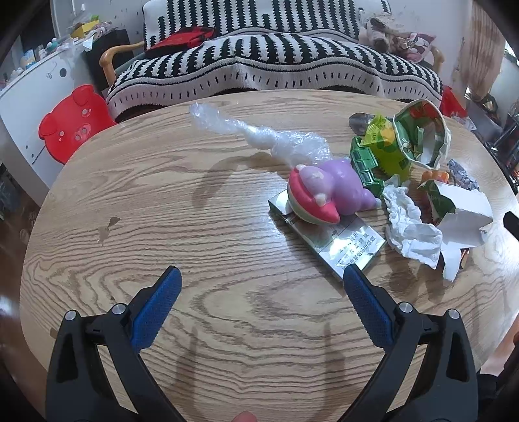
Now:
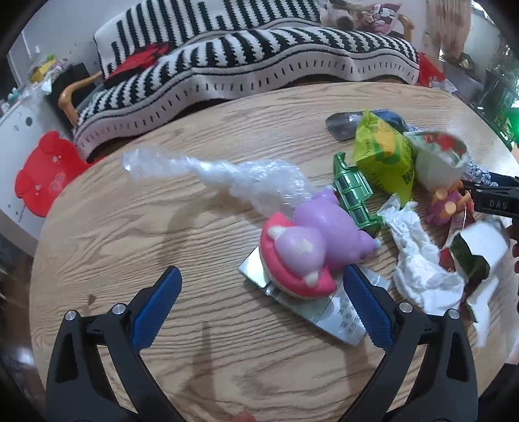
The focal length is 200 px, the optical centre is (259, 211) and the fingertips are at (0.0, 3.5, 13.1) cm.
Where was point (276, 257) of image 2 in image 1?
[299, 182]
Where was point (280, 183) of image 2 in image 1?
[312, 148]
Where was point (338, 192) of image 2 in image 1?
[352, 161]
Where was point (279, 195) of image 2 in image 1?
[309, 156]
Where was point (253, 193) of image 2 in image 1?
[289, 153]
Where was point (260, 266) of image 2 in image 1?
[287, 199]
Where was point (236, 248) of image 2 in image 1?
[268, 188]
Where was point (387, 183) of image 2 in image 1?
[387, 167]
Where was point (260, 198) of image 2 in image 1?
[294, 158]
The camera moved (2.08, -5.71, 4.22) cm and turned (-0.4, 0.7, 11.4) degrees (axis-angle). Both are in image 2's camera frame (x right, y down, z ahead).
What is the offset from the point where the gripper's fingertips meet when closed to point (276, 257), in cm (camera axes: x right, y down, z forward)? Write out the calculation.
Same point in image 1: (299, 182)
Lens distortion: small
With the camera's turn undone = (299, 182) rotated by (0.4, -0.7, -11.4) degrees = (290, 174)
Parallax in y = 174 - 257 = -83 px
Pixels from centre = 174 - 211 = -37 px
Depth = (focal length · move down - pixels from centre · move ahead) / parallax = (200 · (-5.71) - (-37) · 4.22) / (-83) = (-1142 - (-156.14)) / (-83) = -985.86 / (-83) = 11.9 cm
Right of the camera = (x - centre x) · depth / focal length = (276 - 259) · 11.9 / 200 = 1.0 cm
Down from the camera = (y - centre y) · depth / focal length = (257 - 211) · 11.9 / 200 = 2.7 cm
From the fingertips = (right, down, depth) - fingertips = (1.0, 2.7, 11.9) - (0.0, 3.5, 13.1) = (1.0, -0.8, -1.2) cm
Is that point where the fingertips would close? yes
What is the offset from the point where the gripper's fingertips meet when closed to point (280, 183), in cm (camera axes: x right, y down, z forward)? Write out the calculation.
Same point in image 1: (312, 148)
Lens distortion: too large to triangulate
Depth by eye ≈ 16.4 cm
Right of the camera = (x - centre x) · depth / focal length = (280 - 259) · 16.4 / 200 = 1.7 cm
Down from the camera = (y - centre y) · depth / focal length = (183 - 211) · 16.4 / 200 = -2.3 cm
From the fingertips = (right, down, depth) - fingertips = (1.7, -2.3, 16.4) - (0.0, 3.5, 13.1) = (1.7, -5.8, 3.3) cm
Is that point where the fingertips would close? no
